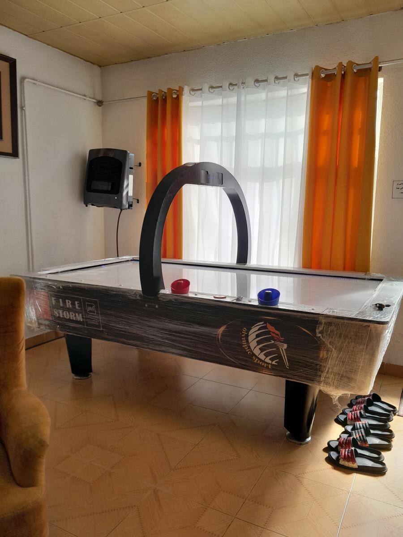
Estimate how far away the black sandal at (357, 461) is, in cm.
211.9
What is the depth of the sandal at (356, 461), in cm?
211.9
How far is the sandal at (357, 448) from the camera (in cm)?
221.3
